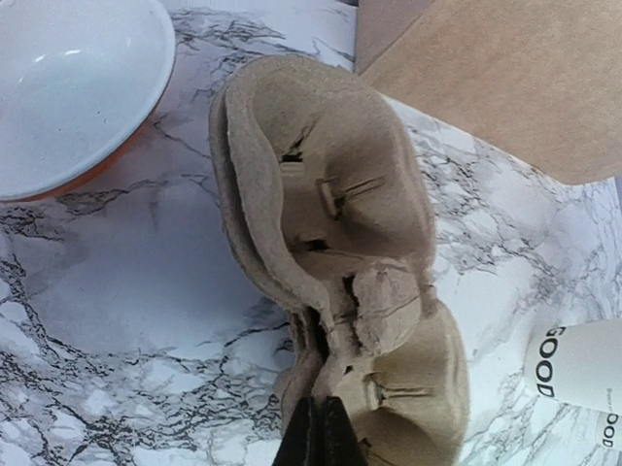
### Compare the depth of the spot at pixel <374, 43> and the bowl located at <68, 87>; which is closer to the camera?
The bowl located at <68, 87>, by the look of it.

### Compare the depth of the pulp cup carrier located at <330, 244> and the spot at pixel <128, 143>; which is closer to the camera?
The spot at pixel <128, 143>, by the look of it.

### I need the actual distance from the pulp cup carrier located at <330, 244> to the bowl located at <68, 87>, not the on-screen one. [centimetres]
Looks like 16.3cm.

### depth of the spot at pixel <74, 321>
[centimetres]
Maybe 12.4cm.

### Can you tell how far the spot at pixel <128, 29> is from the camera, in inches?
About 4.5in from the camera.

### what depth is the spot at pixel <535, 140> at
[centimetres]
Roughly 24.0cm.

